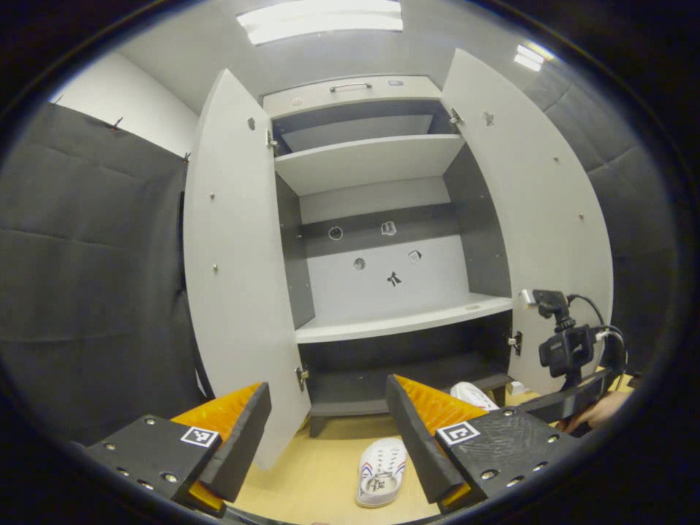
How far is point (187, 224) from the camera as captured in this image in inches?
8.21

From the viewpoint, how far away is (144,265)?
76.3 cm

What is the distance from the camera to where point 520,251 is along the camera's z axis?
386 millimetres

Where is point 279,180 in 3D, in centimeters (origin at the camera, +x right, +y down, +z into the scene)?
(-19.0, -26.0, 58.9)

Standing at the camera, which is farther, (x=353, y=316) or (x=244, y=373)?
(x=353, y=316)

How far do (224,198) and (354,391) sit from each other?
1.868ft

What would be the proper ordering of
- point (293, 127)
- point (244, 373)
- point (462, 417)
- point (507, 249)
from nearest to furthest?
point (462, 417) → point (244, 373) → point (507, 249) → point (293, 127)

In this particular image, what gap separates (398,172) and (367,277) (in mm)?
393

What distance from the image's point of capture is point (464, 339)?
0.679m

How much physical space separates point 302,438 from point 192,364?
2.118ft

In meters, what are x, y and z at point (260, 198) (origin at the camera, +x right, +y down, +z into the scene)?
(-0.173, -0.143, 0.418)

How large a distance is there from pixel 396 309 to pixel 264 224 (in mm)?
501

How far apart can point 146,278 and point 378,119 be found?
1.178 metres

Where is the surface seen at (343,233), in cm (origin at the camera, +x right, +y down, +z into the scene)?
(-2.1, -10.3, 73.2)

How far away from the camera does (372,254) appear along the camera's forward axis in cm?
72.8

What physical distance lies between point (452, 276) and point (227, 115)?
777 mm

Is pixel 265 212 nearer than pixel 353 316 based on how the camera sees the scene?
Yes

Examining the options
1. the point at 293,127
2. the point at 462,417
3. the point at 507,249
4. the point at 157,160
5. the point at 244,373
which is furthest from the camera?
the point at 157,160

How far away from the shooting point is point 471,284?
0.662 meters

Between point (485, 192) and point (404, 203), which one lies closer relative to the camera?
point (485, 192)

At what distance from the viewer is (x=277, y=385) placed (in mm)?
340

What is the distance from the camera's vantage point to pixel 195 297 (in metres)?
0.203

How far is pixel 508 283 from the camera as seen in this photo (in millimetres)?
446
